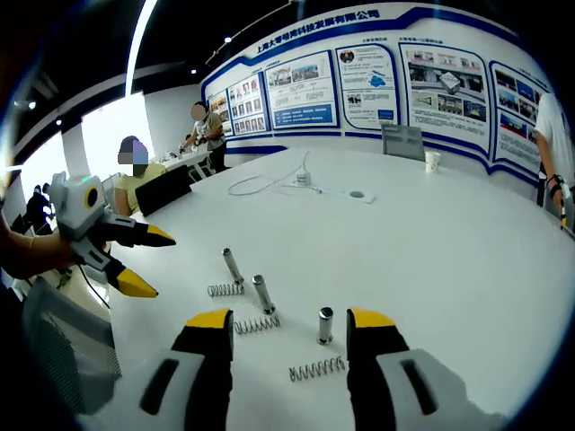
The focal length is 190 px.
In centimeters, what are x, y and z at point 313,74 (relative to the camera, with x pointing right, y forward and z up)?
(28.3, 186.5, 190.0)

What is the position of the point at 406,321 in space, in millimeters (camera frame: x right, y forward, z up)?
(134, 167, -115)

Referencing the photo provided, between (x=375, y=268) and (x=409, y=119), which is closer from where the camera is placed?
(x=375, y=268)

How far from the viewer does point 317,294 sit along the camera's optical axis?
8.90 inches

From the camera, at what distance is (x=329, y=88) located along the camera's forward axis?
6.104 feet

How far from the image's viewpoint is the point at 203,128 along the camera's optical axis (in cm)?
202.2

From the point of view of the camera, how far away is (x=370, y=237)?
1.025 feet

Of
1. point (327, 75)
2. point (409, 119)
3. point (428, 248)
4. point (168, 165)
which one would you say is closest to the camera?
point (428, 248)

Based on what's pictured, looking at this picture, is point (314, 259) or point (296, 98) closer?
point (314, 259)

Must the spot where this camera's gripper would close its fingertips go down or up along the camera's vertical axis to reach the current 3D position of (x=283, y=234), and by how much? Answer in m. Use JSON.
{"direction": "up", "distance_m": 0.038}

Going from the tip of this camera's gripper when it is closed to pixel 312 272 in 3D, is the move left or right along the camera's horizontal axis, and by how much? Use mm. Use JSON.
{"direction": "right", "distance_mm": 26}

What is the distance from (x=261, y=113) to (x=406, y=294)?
3284mm

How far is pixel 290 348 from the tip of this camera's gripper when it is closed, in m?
0.082

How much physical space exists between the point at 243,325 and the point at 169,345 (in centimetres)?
10.6

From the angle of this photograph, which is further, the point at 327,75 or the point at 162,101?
the point at 162,101

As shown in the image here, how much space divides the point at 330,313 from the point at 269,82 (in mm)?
3168

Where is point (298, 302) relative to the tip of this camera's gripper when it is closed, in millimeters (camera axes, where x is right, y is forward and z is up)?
(6, 95, -37)

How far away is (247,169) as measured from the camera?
2.755 feet

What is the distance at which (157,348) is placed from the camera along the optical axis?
0.506 feet

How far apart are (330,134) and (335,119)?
0.716 ft

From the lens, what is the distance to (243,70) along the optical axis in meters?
2.483

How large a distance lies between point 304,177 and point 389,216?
0.890 ft

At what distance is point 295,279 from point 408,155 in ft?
5.736

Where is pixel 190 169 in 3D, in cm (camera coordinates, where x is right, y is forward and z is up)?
(-121.9, 199.0, 64.0)

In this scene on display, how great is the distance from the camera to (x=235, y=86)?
279.8 cm

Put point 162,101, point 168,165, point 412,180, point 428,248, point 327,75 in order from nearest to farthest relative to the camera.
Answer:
point 428,248
point 412,180
point 327,75
point 168,165
point 162,101

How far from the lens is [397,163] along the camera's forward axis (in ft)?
2.377
